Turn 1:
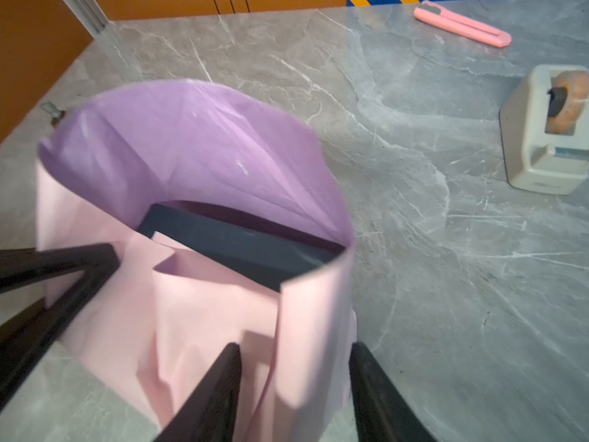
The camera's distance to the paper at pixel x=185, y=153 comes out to 5 inches.
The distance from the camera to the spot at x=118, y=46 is 21 inches.
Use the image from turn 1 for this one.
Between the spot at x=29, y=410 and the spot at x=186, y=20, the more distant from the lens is the spot at x=186, y=20.
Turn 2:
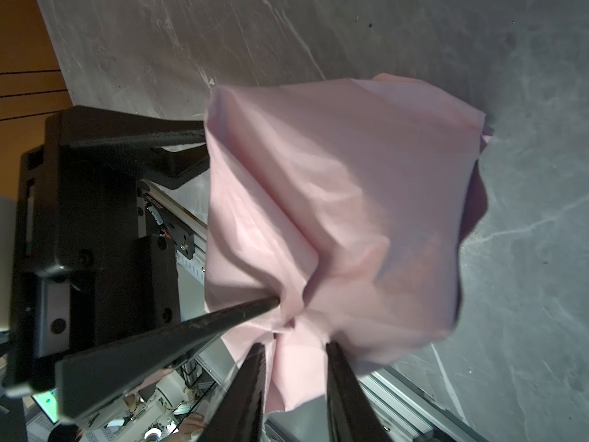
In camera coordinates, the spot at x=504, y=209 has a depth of 6 inches.
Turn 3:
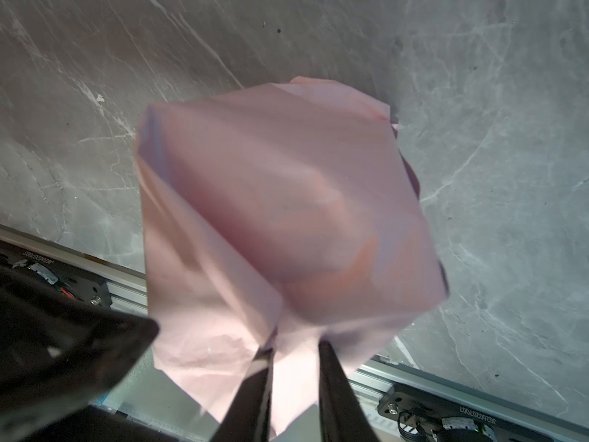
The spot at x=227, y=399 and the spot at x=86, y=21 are 10 inches apart.
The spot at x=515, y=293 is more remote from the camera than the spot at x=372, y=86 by 2 inches.
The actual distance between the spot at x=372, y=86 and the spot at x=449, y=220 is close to 4 inches.
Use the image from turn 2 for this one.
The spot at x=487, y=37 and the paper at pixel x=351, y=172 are 5 inches apart.
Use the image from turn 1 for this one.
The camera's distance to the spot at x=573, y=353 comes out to 8 inches.
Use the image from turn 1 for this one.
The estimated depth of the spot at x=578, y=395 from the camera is 7 inches.
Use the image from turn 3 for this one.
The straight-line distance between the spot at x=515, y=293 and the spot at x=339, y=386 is 9 inches.
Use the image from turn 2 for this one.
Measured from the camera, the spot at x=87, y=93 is 16 inches away.
